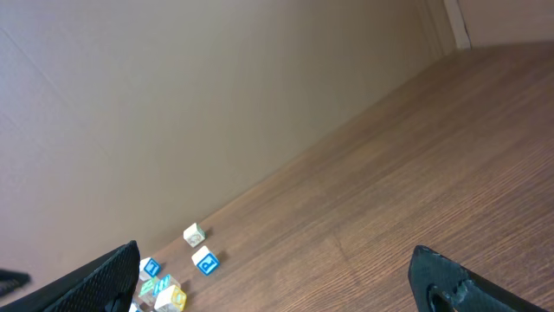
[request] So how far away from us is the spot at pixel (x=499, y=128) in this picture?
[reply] Somewhere near 36.0 centimeters.
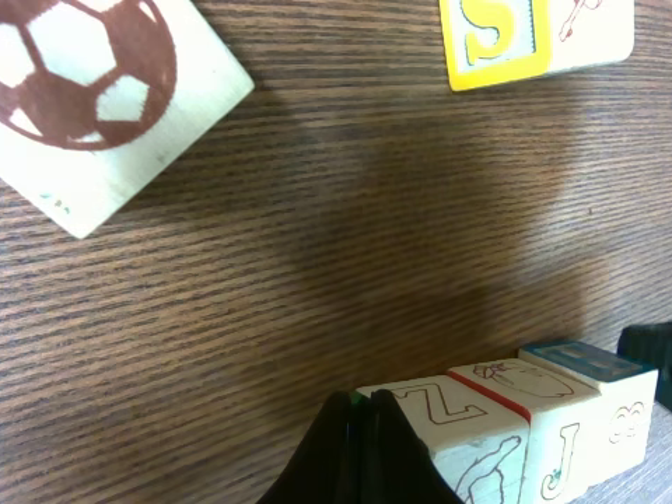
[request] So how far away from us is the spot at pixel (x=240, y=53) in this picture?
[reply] Somewhere near 8.8 centimeters.
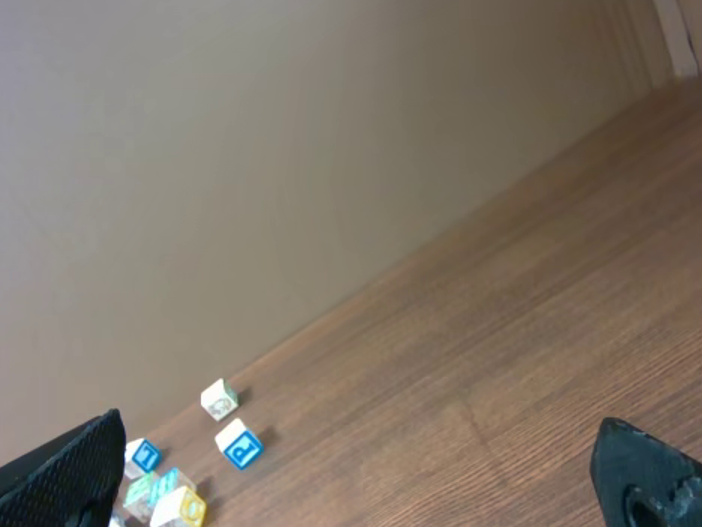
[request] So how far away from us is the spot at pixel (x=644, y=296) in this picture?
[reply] Somewhere near 34.9 centimeters.
